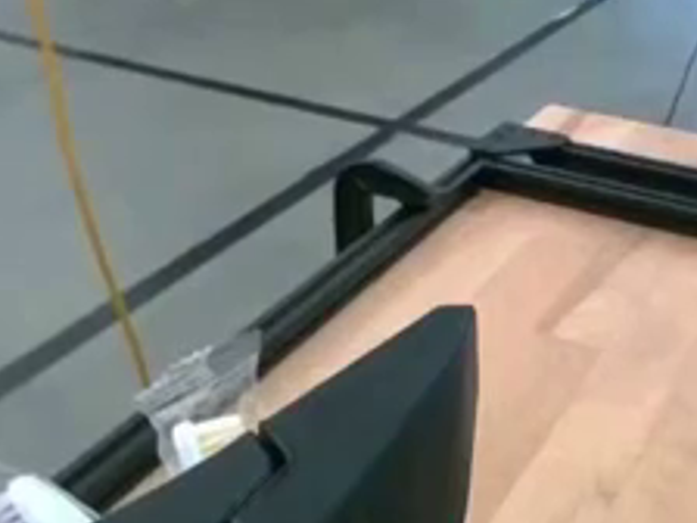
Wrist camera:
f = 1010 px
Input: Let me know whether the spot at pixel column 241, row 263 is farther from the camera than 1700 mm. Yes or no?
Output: Yes.
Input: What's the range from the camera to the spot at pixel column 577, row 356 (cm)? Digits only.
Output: 56.9
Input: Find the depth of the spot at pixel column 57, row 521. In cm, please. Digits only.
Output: 24.9
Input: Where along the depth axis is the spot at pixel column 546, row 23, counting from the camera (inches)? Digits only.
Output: 146.8
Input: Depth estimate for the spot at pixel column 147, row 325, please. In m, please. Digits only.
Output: 2.147
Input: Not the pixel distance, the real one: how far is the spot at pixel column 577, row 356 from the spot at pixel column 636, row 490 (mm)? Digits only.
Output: 108
